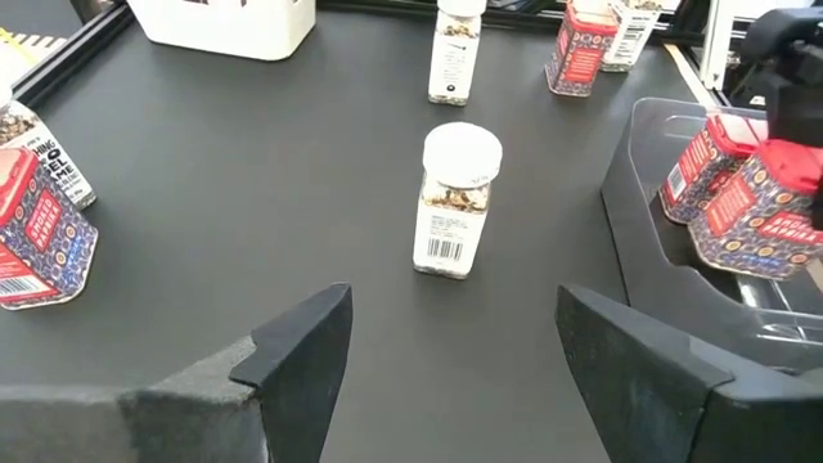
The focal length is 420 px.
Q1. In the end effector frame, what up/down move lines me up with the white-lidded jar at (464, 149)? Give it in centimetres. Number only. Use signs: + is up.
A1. 2.0

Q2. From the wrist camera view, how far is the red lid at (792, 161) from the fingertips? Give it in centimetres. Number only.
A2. 27.4

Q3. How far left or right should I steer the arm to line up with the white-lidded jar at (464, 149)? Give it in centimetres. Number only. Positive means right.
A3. 1.8

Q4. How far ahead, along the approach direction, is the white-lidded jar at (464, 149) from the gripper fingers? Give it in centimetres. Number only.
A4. 14.7

